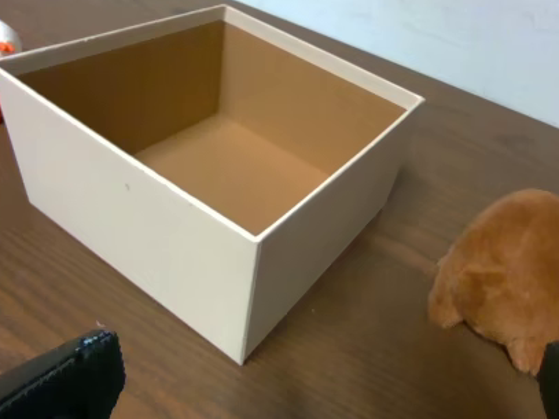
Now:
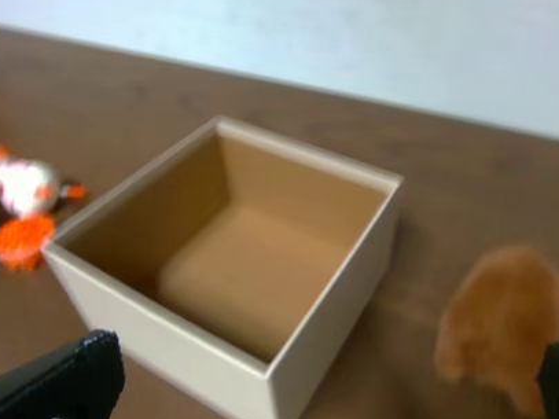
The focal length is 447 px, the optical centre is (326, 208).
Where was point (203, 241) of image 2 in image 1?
[182, 141]
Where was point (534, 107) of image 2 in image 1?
[545, 95]
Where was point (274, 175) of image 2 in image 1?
[277, 81]
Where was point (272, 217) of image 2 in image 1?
[263, 135]
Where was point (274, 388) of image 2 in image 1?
[259, 262]
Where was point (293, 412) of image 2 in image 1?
[264, 325]
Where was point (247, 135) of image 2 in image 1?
[258, 27]
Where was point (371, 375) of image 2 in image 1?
[355, 306]
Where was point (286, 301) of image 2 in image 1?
[267, 217]
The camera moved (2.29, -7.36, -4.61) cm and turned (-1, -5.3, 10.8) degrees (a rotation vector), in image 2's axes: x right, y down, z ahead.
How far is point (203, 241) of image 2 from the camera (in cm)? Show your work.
Match in image 1: (182, 141)
Lens distortion: small
With the camera's turn undone = (182, 141) rotated by (1, 5.3, -10.8) degrees = (216, 159)
Disparity in y = 159 - 241 = -82 px
Pixels from centre = 159 - 208 = -49 px
Depth = (focal length * move down - pixels from centre * move ahead) / disparity = (447 * (-7.36) - (-49) * (-4.61)) / (-82) = (-3289.92 - 225.89) / (-82) = -3515.81 / (-82) = 42.9 cm
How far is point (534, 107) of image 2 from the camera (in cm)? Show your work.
Match in image 1: (545, 95)
Lens distortion: small
With the camera's turn undone = (545, 95) rotated by (1, 5.3, -10.8) degrees = (572, 36)
Disparity in y = 36 - 107 = -71 px
Pixels from centre = 36 - 208 = -172 px
Depth = (focal length * move down - pixels from centre * move ahead) / disparity = (447 * (-7.36) - (-172) * (-4.61)) / (-71) = (-3289.92 - 792.92) / (-71) = -4082.84 / (-71) = 57.5 cm
